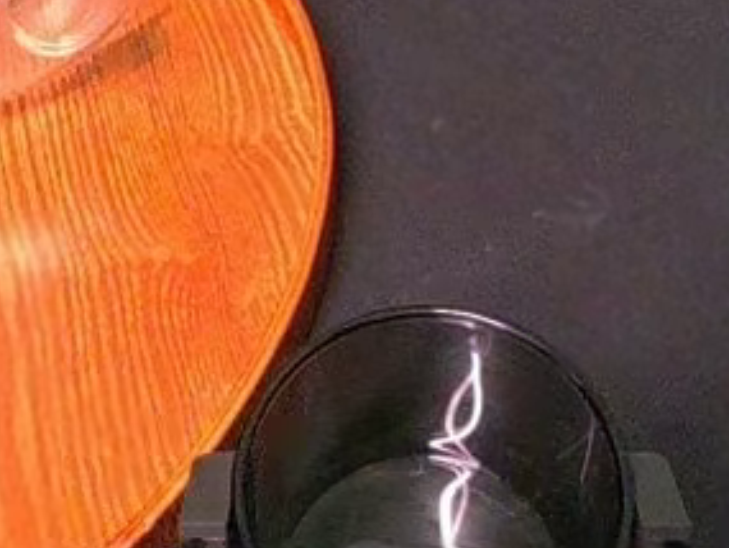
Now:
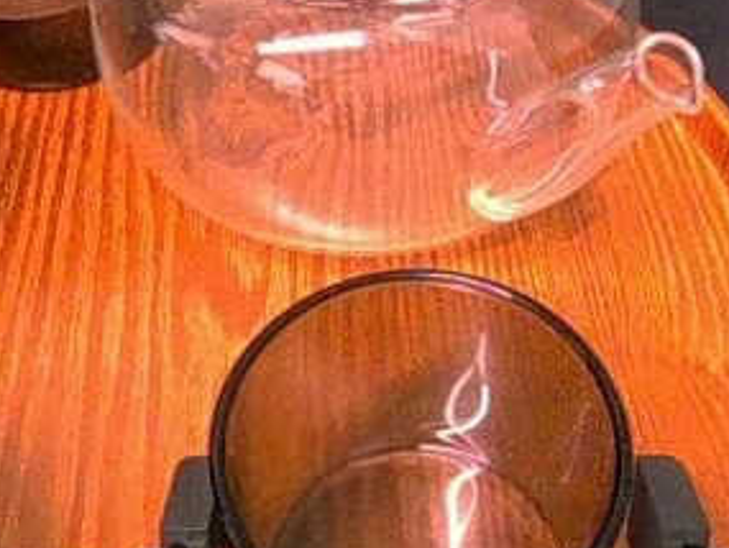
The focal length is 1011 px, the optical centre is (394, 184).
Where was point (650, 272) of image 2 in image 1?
[206, 83]
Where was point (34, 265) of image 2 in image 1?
out of view
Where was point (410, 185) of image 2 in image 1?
out of view
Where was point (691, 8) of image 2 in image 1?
out of view
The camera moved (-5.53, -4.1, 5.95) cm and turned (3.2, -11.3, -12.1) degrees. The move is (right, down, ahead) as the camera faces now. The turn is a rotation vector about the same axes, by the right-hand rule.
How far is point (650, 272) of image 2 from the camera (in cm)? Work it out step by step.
Match in image 1: (206, 83)
Lens distortion: small
With the camera's turn undone = (206, 83) rotated by (-3.2, 11.3, 12.1) degrees = (425, 125)
Disparity in x = 425 - 650 = -225 px
Pixels from centre = 425 - 394 = 31 px
Depth = (focal length × move right - pixels from centre × move ahead) / disparity = (1011 × (-5.53) - 31 × 5.95) / (-225) = (-5590.83 - 184.45) / (-225) = -5775.28 / (-225) = 25.7 cm
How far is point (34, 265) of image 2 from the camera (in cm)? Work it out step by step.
Match in image 1: out of view, so can't triangulate
Depth ≈ 26.4 cm
